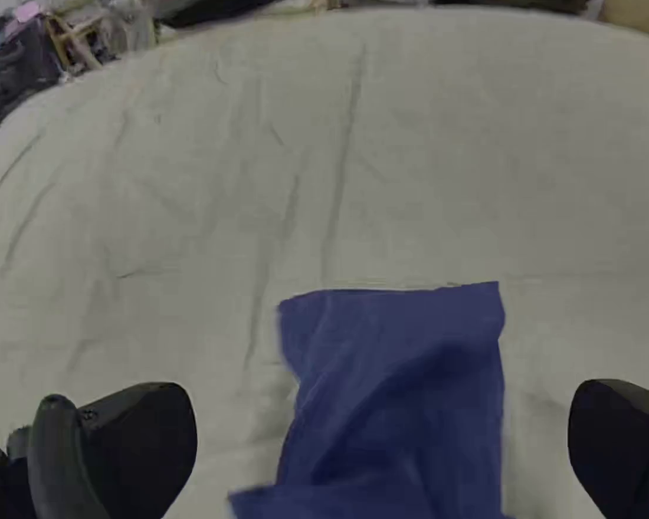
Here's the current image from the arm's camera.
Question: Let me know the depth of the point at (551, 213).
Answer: 180 mm

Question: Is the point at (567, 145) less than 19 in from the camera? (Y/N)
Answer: Y

